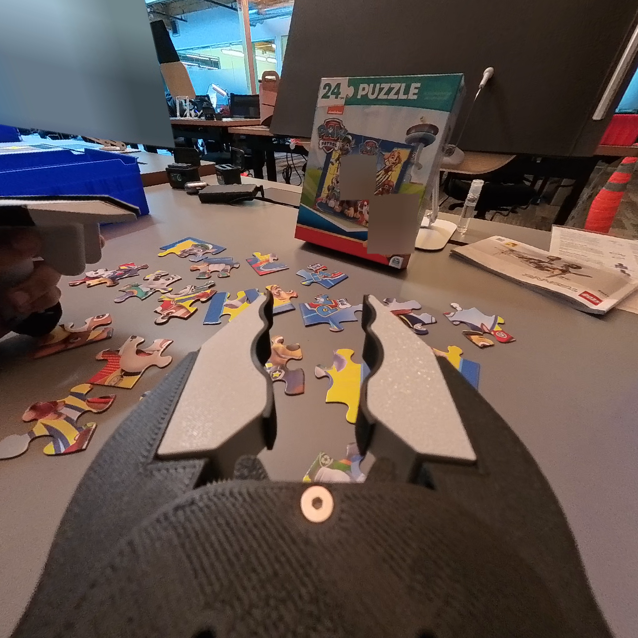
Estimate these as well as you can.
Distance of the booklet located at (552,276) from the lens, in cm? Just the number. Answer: 35.6
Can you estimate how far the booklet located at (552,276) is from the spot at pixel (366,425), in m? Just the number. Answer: 0.419
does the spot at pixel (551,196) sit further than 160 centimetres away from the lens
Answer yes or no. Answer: Yes.
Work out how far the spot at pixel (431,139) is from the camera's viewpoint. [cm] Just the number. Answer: 30.9
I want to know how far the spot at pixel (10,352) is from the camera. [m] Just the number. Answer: 0.246
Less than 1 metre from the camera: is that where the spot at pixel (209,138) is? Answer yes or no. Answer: No.
